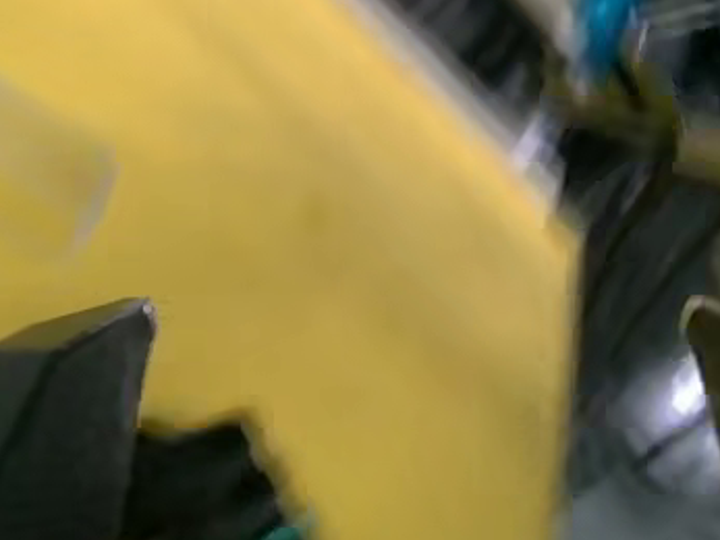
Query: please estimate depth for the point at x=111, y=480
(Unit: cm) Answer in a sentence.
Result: Measured from the camera, the point at x=111, y=480 is 8.5 cm away.
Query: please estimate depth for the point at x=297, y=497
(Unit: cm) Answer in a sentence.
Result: Measured from the camera, the point at x=297, y=497 is 25.0 cm away.
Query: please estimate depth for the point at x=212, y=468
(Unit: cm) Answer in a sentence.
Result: Measured from the camera, the point at x=212, y=468 is 20.4 cm away.
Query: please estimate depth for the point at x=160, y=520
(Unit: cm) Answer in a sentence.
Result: Measured from the camera, the point at x=160, y=520 is 19.1 cm away.
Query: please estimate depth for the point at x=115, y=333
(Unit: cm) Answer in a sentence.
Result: Measured from the camera, the point at x=115, y=333 is 8.8 cm away.
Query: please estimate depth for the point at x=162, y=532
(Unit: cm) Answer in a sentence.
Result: Measured from the camera, the point at x=162, y=532 is 19.0 cm away.
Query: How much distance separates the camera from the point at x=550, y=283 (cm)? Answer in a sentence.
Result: The distance from the camera to the point at x=550, y=283 comes out to 53.7 cm.
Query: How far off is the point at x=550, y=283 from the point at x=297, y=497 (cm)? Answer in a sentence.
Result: The straight-line distance between the point at x=297, y=497 and the point at x=550, y=283 is 32.6 cm.
